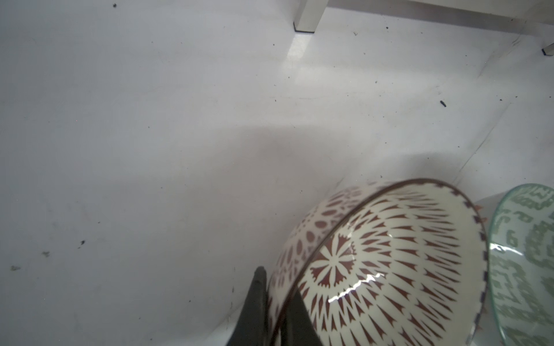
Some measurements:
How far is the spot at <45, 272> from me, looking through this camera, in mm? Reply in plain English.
Measured from the camera, the spot at <45, 272> is 105 millimetres away.
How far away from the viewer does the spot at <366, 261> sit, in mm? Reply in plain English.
The spot at <366, 261> lies at roughly 129 millimetres from the camera.
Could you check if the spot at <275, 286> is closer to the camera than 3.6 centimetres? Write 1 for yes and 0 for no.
0
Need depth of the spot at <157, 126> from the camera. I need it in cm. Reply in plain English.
From the lens, the spot at <157, 126> is about 13.4 centimetres away.
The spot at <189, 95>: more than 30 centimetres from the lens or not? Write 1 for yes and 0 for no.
0
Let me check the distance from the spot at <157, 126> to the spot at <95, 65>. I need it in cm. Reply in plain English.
The vector from the spot at <157, 126> to the spot at <95, 65> has a length of 5.8 centimetres.
